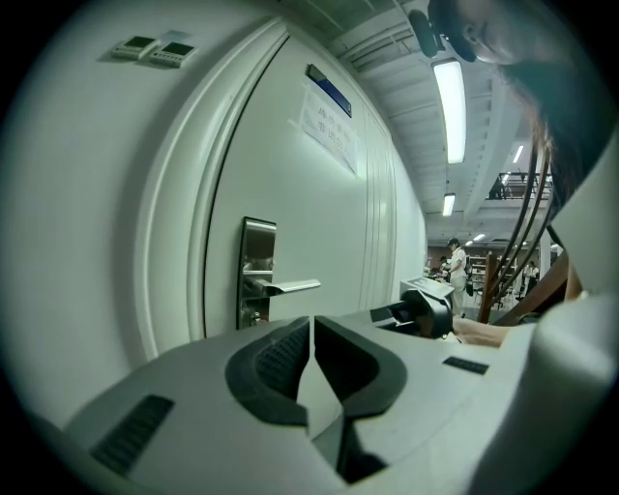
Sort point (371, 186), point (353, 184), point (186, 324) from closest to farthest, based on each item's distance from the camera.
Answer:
point (186, 324)
point (353, 184)
point (371, 186)

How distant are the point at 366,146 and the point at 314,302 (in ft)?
2.40

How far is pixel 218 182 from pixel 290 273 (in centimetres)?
24.1

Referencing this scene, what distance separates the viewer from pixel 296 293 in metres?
0.35

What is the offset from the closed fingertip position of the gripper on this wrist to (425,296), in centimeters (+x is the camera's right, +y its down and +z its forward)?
(12.1, 0.2, 2.4)

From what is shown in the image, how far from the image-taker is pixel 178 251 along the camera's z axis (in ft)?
0.58

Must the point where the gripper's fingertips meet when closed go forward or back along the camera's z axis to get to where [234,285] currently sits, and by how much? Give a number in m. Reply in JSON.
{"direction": "forward", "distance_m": 0.138}

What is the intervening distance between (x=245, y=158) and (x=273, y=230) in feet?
0.52

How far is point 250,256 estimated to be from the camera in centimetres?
25.8

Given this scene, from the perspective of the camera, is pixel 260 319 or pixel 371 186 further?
pixel 371 186

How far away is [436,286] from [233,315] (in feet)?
1.10

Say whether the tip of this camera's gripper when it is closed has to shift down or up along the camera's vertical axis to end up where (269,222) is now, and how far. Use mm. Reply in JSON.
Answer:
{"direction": "up", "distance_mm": 103}

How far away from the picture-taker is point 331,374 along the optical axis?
81 mm

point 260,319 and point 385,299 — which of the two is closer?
point 260,319

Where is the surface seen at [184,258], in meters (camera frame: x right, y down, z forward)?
(-0.193, 0.018, 0.184)

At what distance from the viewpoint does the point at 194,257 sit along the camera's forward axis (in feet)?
0.66

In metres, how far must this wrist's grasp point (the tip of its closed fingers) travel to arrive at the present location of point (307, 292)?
0.27

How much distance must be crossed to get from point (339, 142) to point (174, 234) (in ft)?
1.82

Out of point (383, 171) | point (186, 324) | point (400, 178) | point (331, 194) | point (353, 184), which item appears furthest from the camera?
point (400, 178)

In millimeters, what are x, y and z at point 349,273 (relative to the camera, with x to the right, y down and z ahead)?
(144, 94, 513)

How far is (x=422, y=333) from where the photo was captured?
11.8cm

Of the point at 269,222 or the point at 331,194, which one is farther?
the point at 331,194

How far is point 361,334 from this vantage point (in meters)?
0.07

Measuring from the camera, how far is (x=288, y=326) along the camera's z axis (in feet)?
0.28

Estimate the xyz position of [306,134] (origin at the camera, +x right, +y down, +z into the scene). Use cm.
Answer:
(-1.1, -31.6, 35.1)

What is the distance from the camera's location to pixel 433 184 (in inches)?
75.90

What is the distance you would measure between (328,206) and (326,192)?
40mm
